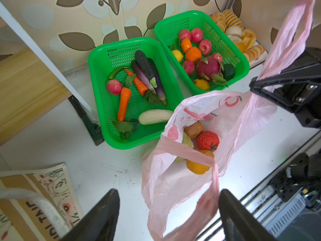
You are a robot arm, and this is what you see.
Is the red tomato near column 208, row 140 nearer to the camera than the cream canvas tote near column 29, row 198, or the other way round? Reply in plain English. Of the cream canvas tote near column 29, row 198 and the red tomato near column 208, row 140, nearest the camera position is the cream canvas tote.
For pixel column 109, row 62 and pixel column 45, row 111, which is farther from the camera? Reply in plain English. In this photo, of pixel column 109, row 62 and pixel column 45, row 111, the more distant one is pixel column 109, row 62.
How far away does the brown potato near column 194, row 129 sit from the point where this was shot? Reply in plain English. From the viewpoint of this photo, the brown potato near column 194, row 129 is 435 millimetres away.
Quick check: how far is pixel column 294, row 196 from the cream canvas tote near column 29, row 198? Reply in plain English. The Euclidean distance from pixel column 294, row 196 to the cream canvas tote near column 29, row 198 measures 715 millimetres.
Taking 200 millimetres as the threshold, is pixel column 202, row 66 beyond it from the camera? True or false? True
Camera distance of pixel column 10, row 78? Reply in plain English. Measured from the camera, pixel column 10, row 78 is 368 millimetres away.
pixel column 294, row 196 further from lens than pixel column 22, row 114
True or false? True
